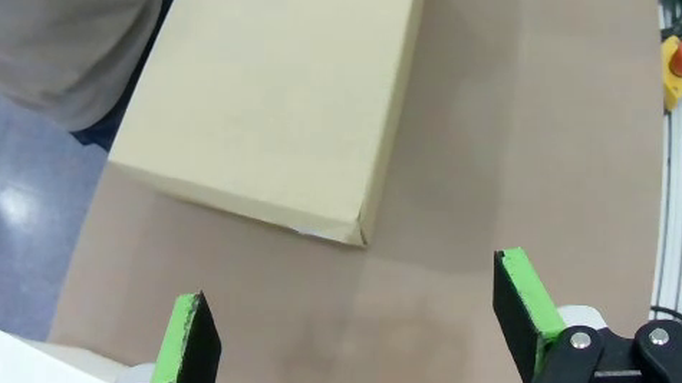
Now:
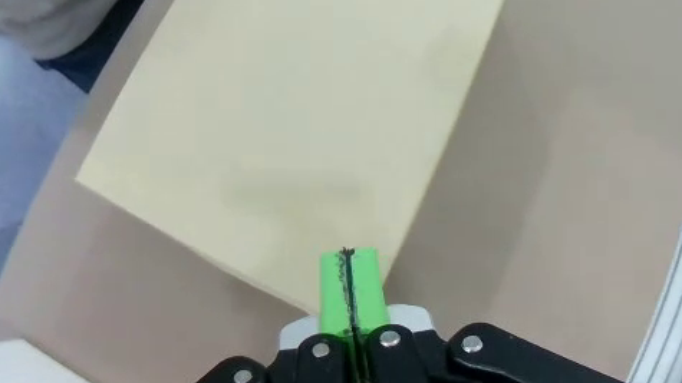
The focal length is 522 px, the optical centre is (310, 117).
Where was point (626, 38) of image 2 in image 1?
out of view
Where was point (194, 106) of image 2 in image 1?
[198, 87]
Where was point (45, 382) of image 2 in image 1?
[107, 366]
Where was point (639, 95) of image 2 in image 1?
[584, 20]
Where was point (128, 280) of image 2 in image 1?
[173, 271]
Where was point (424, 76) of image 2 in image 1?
[369, 24]
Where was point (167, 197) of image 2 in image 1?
[186, 156]
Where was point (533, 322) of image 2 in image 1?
[541, 230]
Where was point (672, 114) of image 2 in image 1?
[620, 27]
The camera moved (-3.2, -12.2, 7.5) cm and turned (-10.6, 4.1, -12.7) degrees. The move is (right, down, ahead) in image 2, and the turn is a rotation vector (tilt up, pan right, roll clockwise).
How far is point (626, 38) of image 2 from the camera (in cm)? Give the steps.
Match in image 1: out of view, so can't triangulate
Depth by eye ≈ 48.1 cm
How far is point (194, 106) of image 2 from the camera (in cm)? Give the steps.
Match in image 1: (198, 87)
Lens distortion: small
Without the rotation = (198, 87) rotated by (10.6, -4.1, 12.7) degrees = (175, -43)
Shift in y = -43 - 106 = -149 px
Pixels from centre = -43 - 117 = -160 px
Depth = (focal length * move down - pixels from centre * move ahead) / shift = (522 * (-12.2) - (-160) * 7.5) / (-149) = (-6368.4 - (-1200)) / (-149) = -5168.4 / (-149) = 34.7 cm
